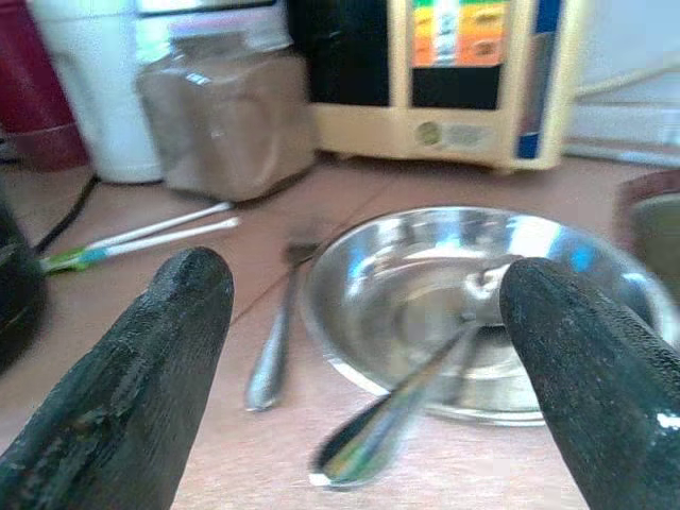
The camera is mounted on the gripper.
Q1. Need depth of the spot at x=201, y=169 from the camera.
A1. ~35.7 centimeters

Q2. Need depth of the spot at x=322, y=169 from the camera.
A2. ~42.9 centimeters

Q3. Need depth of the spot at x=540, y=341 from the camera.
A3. ~8.4 centimeters

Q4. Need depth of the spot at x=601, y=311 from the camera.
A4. ~7.3 centimeters

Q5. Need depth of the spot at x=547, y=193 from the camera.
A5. ~35.2 centimeters

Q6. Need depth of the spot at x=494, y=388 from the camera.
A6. ~18.8 centimeters

